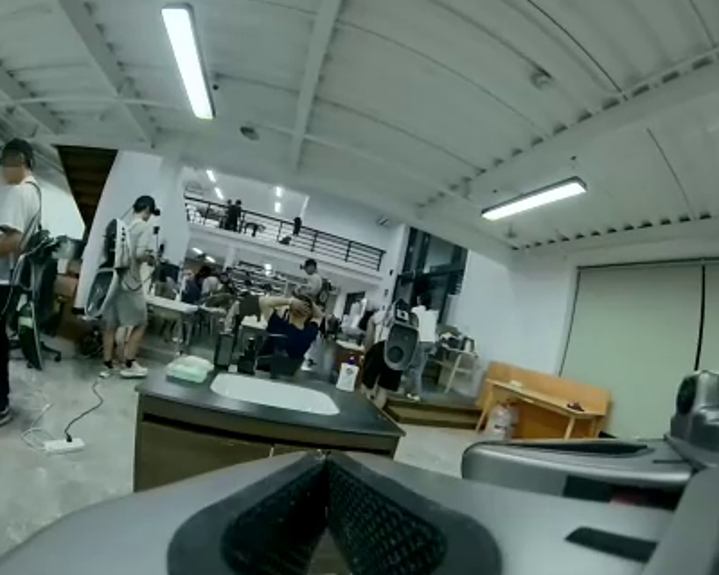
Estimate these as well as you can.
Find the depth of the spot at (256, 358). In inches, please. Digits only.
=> 39.9
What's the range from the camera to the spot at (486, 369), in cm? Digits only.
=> 418.3
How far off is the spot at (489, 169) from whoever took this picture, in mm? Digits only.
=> 2613
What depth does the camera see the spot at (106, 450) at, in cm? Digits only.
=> 97.9
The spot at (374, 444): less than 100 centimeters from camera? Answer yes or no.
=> yes
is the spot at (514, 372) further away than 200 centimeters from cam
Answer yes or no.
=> yes
